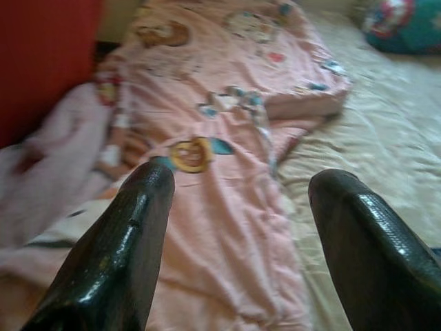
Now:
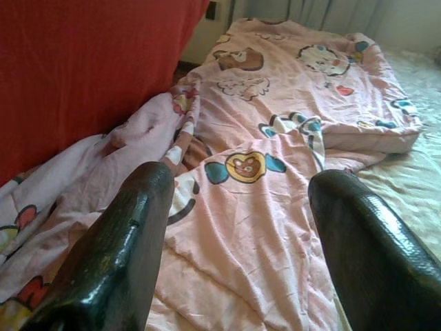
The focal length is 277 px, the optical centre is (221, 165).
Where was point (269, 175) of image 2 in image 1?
[217, 160]
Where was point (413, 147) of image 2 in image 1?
[344, 105]
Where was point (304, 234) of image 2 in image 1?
[263, 214]
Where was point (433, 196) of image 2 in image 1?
[369, 149]
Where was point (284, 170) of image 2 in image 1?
[232, 151]
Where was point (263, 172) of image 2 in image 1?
[211, 158]
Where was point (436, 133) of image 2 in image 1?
[361, 88]
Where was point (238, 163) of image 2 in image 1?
[183, 152]
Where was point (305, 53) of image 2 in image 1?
[231, 21]
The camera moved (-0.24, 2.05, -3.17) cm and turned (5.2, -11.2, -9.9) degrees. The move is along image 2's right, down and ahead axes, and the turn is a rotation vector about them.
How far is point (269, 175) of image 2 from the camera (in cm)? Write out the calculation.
Match in image 1: (217, 160)
Lens distortion: small
Without the rotation = (217, 160) rotated by (-5.2, 11.2, 9.9) degrees = (270, 189)
Shift in y = 189 - 175 = 14 px
Pixels from centre = 189 - 165 = 24 px
Depth = (focal length * move down - pixels from centre * move ahead) / shift = (277 * 2.05 - 24 * (-3.17)) / 14 = (567.85 - (-76.08)) / 14 = 643.93 / 14 = 46.0 cm
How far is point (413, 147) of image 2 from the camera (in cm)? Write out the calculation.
Match in image 1: (344, 105)
Lens distortion: small
Without the rotation = (344, 105) rotated by (-5.2, 11.2, 9.9) degrees = (421, 154)
Shift in x = 421 - 413 = 8 px, too small to triangulate
Depth by eye: about 71.5 cm
